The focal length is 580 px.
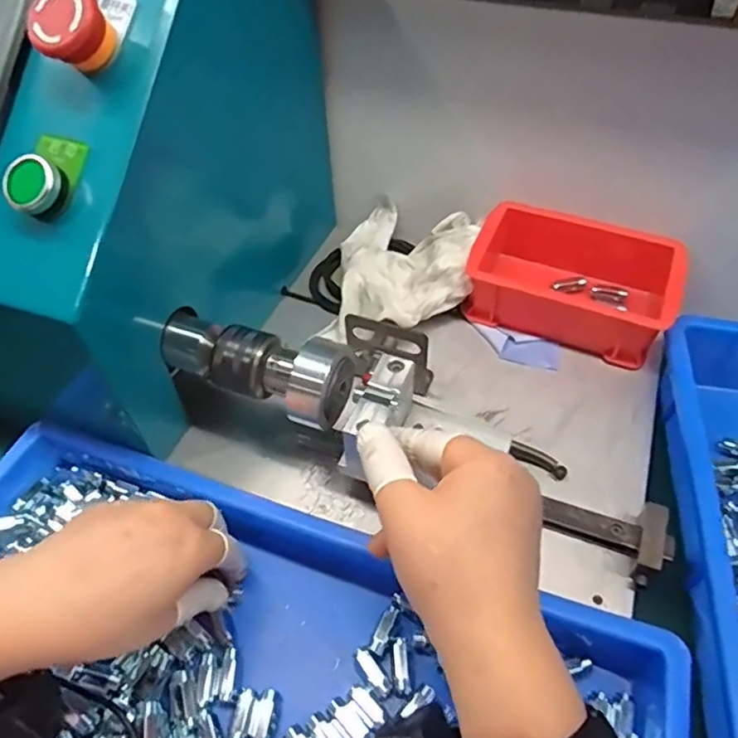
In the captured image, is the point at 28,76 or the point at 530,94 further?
the point at 530,94

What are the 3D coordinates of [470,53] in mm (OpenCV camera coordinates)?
(76, -236, 437)

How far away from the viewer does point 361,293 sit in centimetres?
47.2

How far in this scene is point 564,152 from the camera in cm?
46.1

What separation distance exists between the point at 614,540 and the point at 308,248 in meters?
0.363

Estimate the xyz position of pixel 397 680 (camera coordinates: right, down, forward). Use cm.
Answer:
(1.6, 17.1, 32.1)

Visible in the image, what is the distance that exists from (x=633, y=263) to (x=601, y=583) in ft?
0.925

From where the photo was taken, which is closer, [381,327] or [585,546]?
[585,546]

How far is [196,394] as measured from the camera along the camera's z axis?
415mm

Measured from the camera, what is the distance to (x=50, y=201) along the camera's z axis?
0.293 metres

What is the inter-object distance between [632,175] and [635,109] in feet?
0.181

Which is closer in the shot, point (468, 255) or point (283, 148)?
point (468, 255)

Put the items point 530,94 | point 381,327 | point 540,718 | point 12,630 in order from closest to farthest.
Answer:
point 540,718
point 12,630
point 381,327
point 530,94

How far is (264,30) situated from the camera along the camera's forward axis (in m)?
0.420

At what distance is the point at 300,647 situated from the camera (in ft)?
1.128

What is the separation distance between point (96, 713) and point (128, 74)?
33.9cm

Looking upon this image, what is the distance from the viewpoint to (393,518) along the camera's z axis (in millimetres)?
253

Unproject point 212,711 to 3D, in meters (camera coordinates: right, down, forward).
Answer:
(-0.085, 0.186, 0.318)

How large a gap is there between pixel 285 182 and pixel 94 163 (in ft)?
0.763

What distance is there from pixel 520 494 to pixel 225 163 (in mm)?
372

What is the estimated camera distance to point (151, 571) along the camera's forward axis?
0.910ft

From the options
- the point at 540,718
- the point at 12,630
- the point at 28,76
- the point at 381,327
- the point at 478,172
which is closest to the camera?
the point at 540,718

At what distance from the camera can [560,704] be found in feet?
0.705
